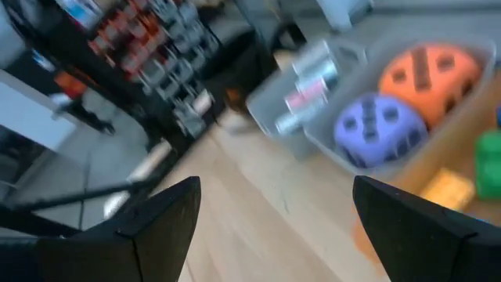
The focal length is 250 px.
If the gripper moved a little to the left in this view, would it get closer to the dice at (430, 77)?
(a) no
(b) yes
a
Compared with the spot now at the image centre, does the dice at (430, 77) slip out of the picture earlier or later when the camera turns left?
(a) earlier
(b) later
a
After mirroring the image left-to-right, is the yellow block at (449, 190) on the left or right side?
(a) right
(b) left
b
